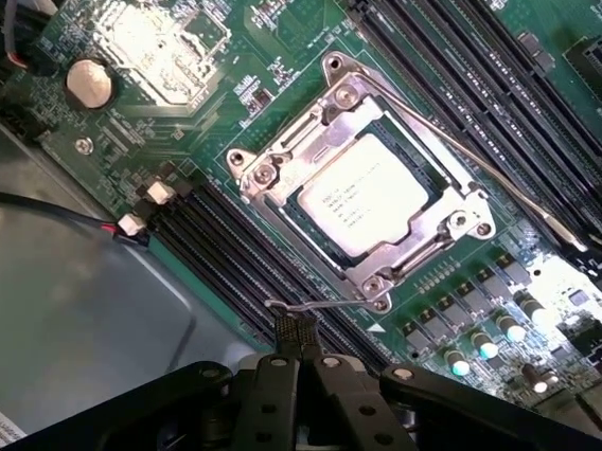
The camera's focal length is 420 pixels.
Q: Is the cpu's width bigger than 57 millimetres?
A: no
